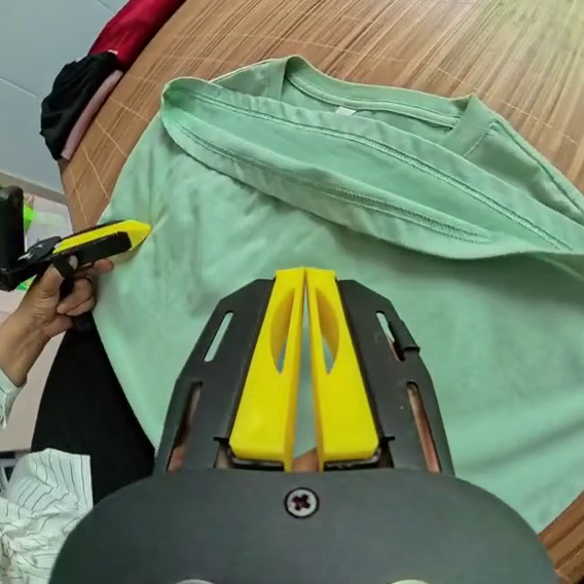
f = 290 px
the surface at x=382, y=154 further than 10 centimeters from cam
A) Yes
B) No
A)
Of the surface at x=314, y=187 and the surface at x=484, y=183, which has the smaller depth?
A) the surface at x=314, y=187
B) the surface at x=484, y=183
B)
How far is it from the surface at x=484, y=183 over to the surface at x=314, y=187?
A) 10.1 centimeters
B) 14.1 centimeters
B)
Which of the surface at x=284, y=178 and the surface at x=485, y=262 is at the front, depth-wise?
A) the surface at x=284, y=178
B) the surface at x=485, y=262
B)
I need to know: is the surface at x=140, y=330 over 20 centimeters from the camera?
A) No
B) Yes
B)
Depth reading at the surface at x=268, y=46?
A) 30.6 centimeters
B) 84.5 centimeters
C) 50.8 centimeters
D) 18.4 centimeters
A)
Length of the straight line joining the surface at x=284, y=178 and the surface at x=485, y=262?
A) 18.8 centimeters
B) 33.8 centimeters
A)
